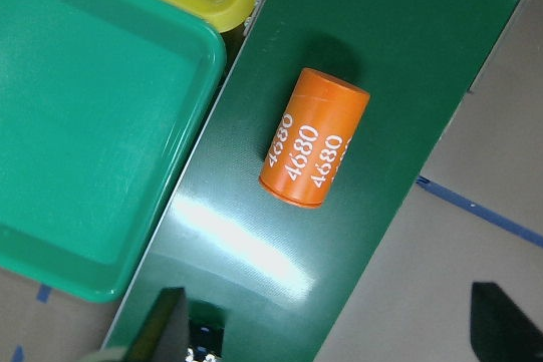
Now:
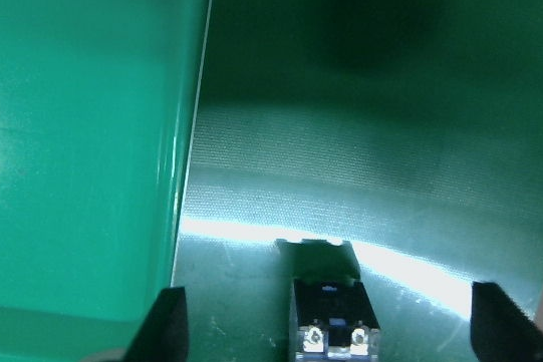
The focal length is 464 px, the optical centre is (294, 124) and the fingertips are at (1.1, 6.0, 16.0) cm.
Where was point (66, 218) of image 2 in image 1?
[86, 189]
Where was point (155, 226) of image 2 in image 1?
[140, 209]
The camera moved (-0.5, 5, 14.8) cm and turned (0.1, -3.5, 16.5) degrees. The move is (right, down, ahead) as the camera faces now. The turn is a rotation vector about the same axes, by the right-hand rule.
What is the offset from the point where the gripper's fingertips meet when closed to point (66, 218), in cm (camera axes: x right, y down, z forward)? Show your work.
Match in image 1: (86, 189)
Lens distortion: small
Corrected for the turn = (86, 189) rotated by (-0.1, 3.5, -16.5) degrees = (145, 239)
Parallax in x = 145 - 66 = 79 px
Pixels from centre = 145 - 294 = -149 px
Depth = (focal length * move right - pixels from centre * move ahead) / parallax = (464 * (-0.5) - (-149) * 14.8) / 79 = (-232 - (-2205.2)) / 79 = 1973.2 / 79 = 25.0 cm
Right of the camera = (x - centre x) * depth / focal length = (66 - 294) * 25.0 / 464 = -12.3 cm
Down from the camera = (y - centre y) * depth / focal length = (218 - 124) * 25.0 / 464 = 5.1 cm
Offset = (right, down, depth) - fingertips = (-12.3, 5.1, 25.0) - (1.1, 6.0, 16.0) = (-13.4, -0.9, 9.0) cm
Would the fingertips close on that exact spot? no
